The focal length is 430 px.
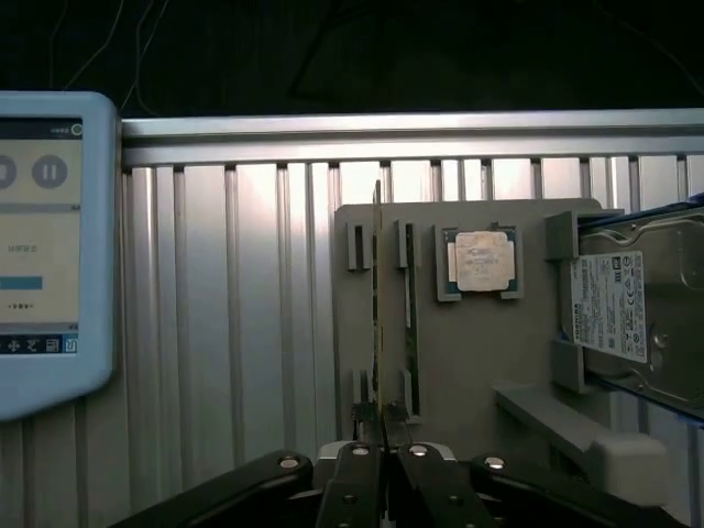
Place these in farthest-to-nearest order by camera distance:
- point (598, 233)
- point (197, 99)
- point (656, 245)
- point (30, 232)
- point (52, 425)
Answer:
1. point (197, 99)
2. point (52, 425)
3. point (30, 232)
4. point (598, 233)
5. point (656, 245)

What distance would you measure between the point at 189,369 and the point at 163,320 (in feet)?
0.138

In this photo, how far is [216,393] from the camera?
1.080 feet

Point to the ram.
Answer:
(377, 308)

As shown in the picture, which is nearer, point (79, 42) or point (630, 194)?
point (630, 194)

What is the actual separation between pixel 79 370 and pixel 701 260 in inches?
14.31

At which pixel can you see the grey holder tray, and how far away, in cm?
(474,363), 32.9 cm

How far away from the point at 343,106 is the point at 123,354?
3.243 feet

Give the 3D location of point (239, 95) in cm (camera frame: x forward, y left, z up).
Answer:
(116.3, 30.1, 47.0)

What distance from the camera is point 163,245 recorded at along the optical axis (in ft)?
1.088

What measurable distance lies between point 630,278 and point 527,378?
11.8 centimetres

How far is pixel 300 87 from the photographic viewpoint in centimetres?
116.5

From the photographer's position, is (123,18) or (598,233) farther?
(123,18)

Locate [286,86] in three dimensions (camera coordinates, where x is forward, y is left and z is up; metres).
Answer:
(1.165, 0.173, 0.494)

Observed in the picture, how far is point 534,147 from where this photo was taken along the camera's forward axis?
0.342m

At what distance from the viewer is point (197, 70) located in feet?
3.833

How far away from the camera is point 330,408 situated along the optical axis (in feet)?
1.086

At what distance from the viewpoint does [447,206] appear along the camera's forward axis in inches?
13.05

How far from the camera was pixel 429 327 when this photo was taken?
32.8cm
